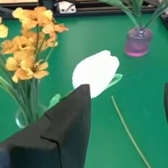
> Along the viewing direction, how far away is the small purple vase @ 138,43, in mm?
601 millimetres.
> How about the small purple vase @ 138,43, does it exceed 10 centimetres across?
No.
